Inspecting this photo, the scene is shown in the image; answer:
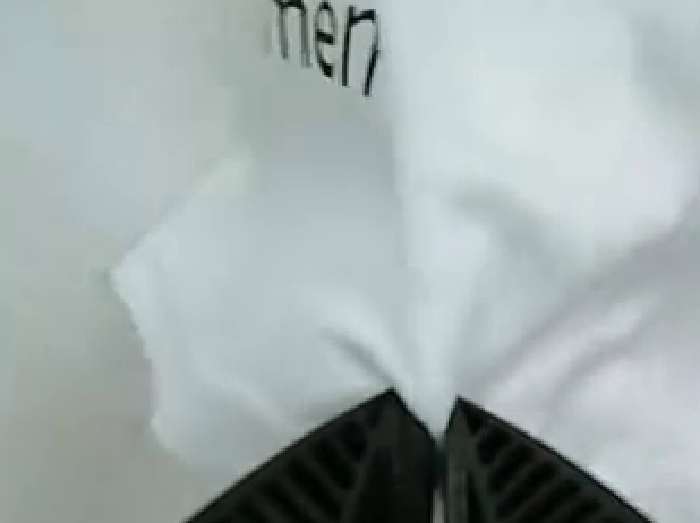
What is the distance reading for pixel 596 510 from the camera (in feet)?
0.347

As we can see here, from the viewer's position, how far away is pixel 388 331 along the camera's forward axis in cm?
14.2

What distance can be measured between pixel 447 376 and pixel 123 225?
0.511ft

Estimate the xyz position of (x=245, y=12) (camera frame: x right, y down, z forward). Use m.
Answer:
(-0.024, -0.059, 0.249)

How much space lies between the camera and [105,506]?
301 millimetres

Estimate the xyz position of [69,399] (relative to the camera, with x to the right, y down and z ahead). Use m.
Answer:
(-0.077, 0.038, 0.295)

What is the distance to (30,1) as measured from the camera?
0.882 feet

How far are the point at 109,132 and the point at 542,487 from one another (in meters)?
0.187

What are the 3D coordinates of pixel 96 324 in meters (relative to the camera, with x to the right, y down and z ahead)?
(-0.067, 0.017, 0.286)

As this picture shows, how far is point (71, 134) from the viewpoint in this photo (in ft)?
0.899

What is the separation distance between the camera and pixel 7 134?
0.281 m

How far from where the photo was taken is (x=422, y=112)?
141 mm

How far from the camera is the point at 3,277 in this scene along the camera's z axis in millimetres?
293

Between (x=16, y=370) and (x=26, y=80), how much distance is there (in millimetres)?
81

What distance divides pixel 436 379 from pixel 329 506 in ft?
0.107

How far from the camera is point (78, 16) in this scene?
265 millimetres
